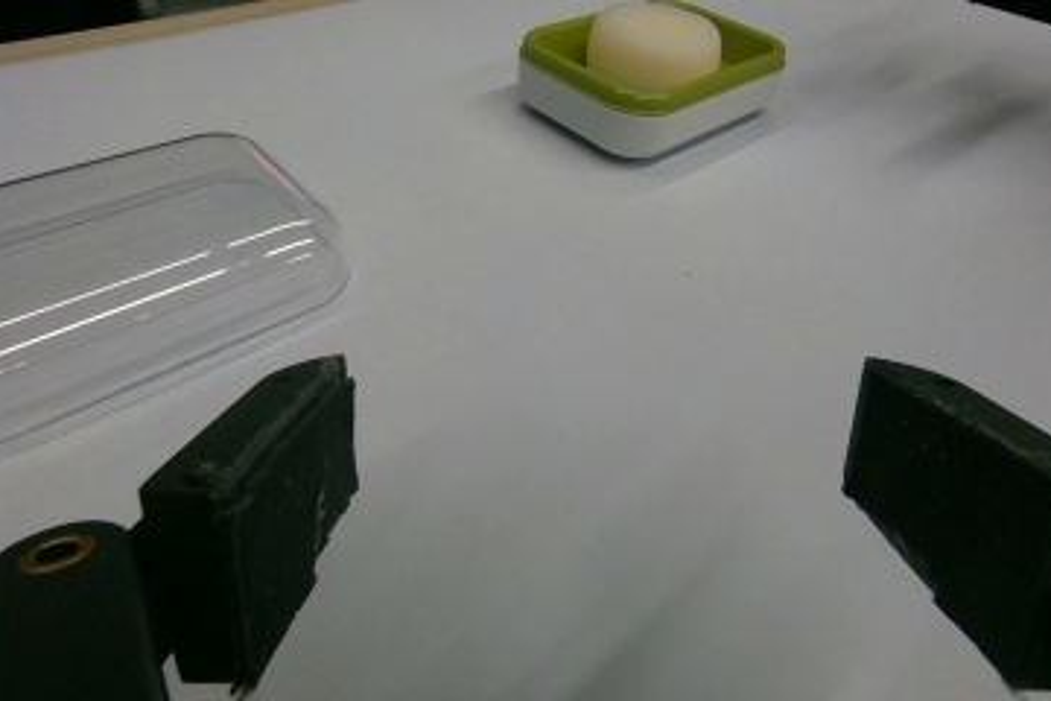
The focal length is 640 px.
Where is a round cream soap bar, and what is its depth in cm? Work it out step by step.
Location: (655, 45)
Endpoints: (588, 48), (719, 48)
Span in pixels = 719 - 588 = 131 px
Actual span: about 6.6 cm
Distance from the camera = focal length * actual span / span in pixels = 640 * 6.6 / 131 = 32.2 cm
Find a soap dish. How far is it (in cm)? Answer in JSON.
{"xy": [634, 124], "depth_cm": 29.6}
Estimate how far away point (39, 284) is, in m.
0.22
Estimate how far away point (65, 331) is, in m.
0.21
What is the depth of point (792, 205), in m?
0.30
